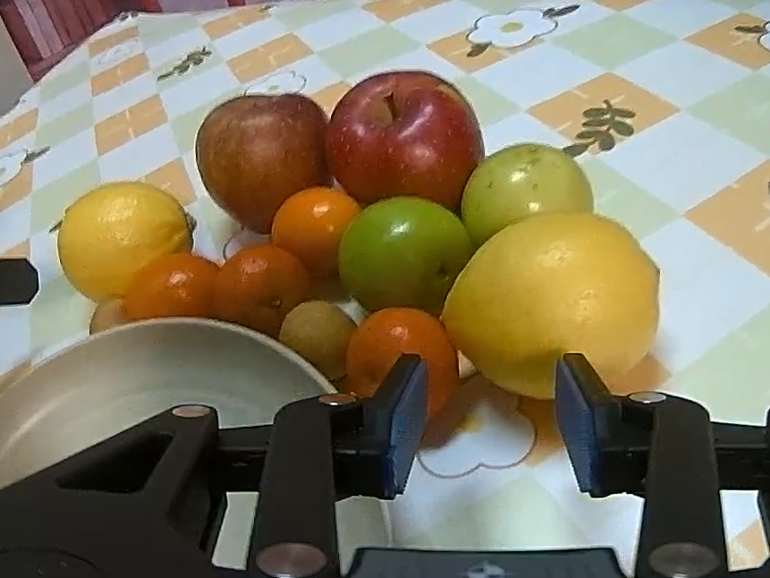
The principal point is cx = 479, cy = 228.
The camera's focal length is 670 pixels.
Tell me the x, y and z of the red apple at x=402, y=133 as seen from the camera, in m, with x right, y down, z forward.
(-0.031, -0.027, 0.251)
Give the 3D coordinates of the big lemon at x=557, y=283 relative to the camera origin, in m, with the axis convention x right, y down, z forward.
(0.020, 0.022, 0.182)
